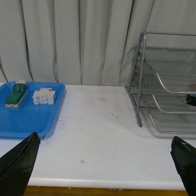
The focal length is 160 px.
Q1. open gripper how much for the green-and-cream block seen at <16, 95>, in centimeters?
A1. 5.2 centimeters

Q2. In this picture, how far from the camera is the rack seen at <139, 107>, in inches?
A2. 21.8 inches

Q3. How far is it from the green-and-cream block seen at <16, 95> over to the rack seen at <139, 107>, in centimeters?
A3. 44.4 centimeters

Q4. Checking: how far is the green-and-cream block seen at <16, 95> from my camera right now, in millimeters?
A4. 598 millimeters

